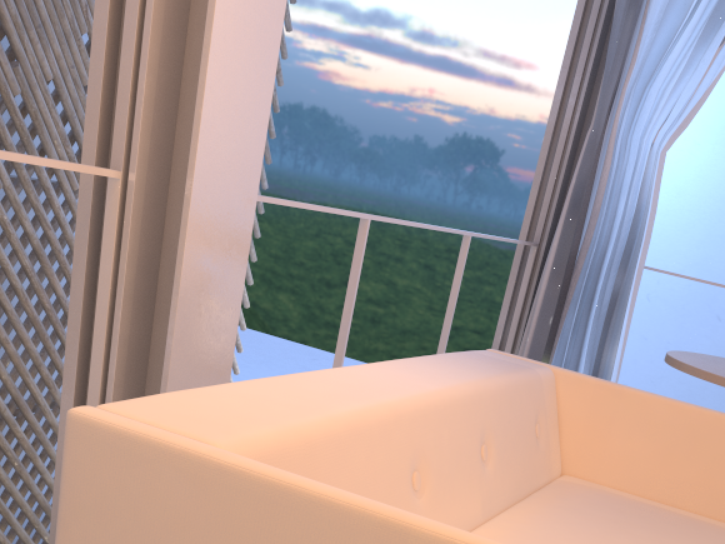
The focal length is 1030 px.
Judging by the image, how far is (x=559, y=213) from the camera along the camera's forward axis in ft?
10.1

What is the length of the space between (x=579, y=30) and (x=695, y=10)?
0.29 m

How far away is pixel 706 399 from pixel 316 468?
850 cm

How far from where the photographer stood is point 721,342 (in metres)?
8.75

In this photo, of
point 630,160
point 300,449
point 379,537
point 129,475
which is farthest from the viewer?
point 630,160

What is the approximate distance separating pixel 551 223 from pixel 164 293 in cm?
180

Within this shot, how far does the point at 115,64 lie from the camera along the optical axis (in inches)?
53.7

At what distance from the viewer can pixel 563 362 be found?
3028 millimetres

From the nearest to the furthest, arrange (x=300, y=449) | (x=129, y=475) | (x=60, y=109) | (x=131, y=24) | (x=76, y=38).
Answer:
(x=129, y=475) → (x=300, y=449) → (x=131, y=24) → (x=76, y=38) → (x=60, y=109)

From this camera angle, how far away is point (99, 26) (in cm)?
135

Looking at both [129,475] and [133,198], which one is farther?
[133,198]

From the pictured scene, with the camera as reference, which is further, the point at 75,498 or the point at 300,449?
the point at 300,449

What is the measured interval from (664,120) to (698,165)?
20.6 ft

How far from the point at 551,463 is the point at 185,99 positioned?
677 mm

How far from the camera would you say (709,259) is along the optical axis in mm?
8830

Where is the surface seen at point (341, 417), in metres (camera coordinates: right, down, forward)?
(-0.02, 0.12, 0.91)

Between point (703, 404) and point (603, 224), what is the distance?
6325mm

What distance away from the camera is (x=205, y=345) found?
138cm

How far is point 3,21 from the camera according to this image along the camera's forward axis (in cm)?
347

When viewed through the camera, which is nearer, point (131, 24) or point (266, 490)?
point (266, 490)

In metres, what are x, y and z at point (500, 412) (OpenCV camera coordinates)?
(0.17, 0.17, 1.30)

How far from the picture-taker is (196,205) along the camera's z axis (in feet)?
4.30

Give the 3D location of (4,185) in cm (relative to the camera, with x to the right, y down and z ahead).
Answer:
(-112, -24, 355)
